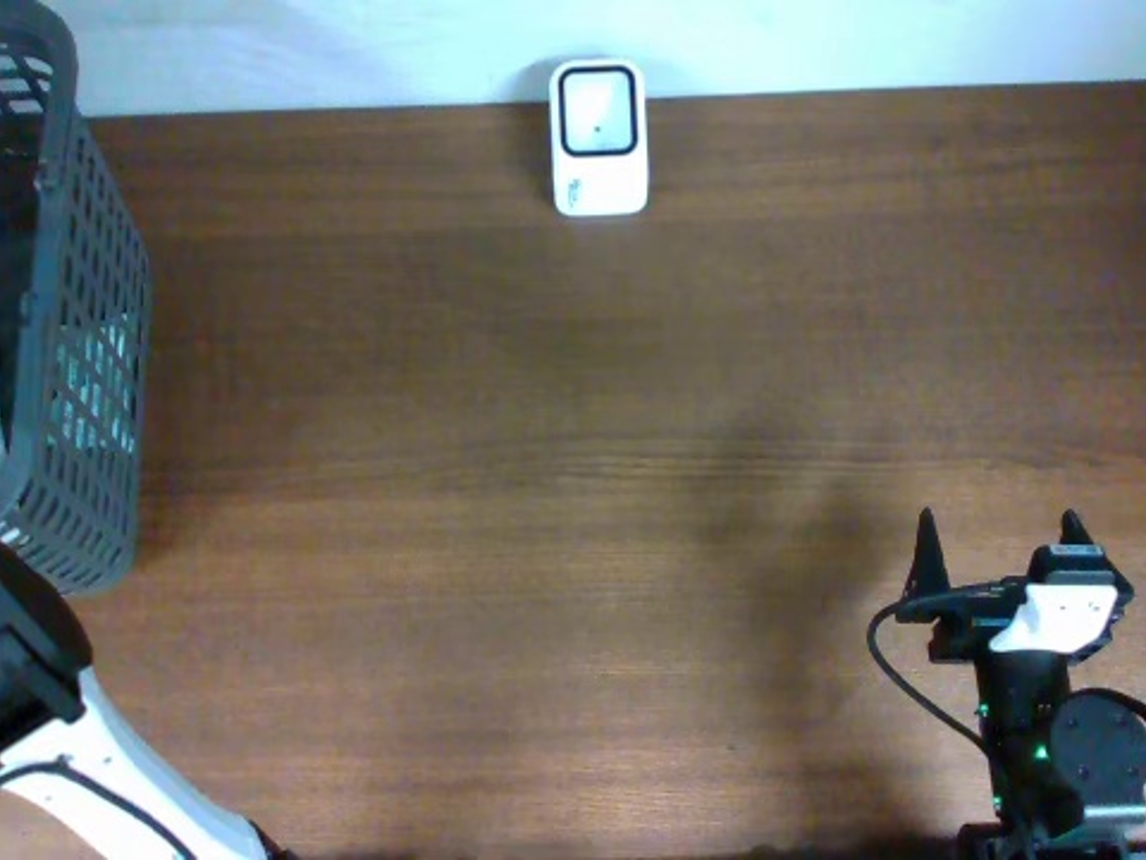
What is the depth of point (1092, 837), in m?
0.636
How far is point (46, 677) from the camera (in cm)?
53.0
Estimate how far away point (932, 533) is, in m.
0.749
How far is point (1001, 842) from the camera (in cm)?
65.0
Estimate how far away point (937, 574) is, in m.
0.720
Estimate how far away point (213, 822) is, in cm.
65.8
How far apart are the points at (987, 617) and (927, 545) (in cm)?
6.3
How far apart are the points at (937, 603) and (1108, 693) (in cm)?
12.4
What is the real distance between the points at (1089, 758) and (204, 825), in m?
0.506
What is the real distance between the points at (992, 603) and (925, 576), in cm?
4.4
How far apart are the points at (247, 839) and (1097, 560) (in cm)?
57.9
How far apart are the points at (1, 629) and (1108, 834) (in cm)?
60.5
